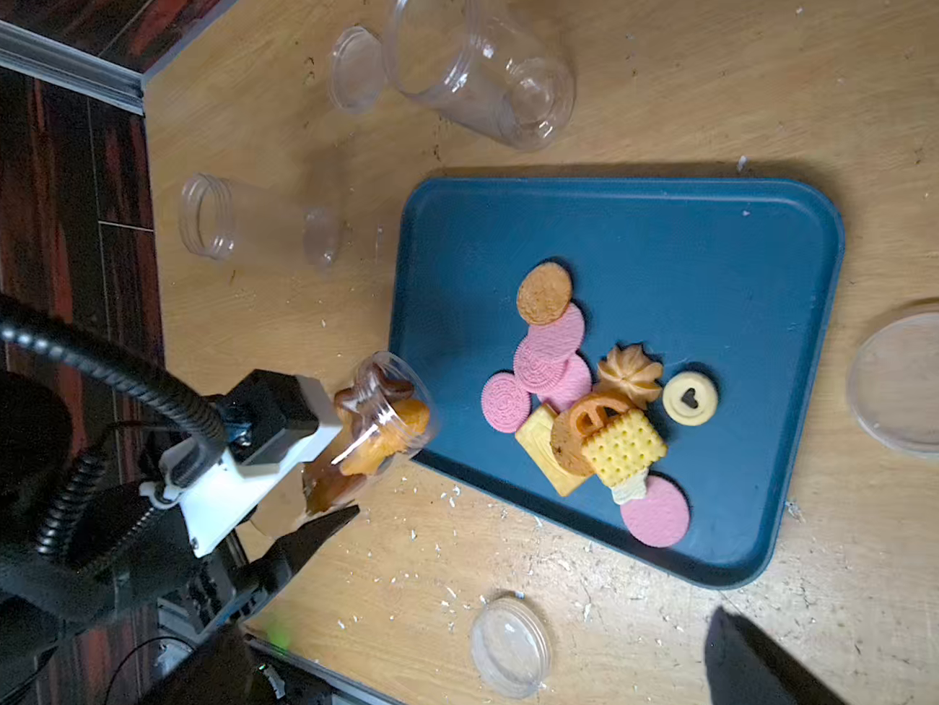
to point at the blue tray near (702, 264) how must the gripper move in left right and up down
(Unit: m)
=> Right: 0.134 m / up: 0.012 m
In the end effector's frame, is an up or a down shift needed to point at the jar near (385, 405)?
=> Down
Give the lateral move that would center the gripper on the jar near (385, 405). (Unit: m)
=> Left: 0.053 m
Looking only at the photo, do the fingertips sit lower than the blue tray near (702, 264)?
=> Yes
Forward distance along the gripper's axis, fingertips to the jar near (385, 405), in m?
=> 0.181 m
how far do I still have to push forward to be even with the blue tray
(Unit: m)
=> 0.222 m
